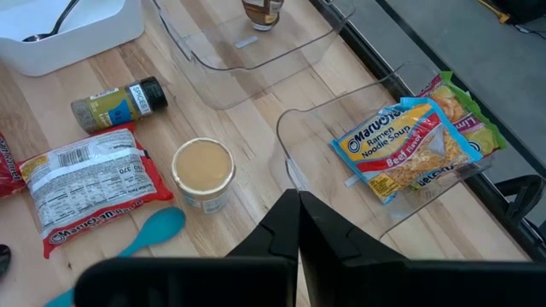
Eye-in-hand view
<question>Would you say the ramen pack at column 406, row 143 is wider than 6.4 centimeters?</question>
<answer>Yes.</answer>
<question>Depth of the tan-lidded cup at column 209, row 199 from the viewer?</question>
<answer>27.5 centimeters.</answer>
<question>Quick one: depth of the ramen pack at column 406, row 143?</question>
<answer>34.9 centimeters.</answer>
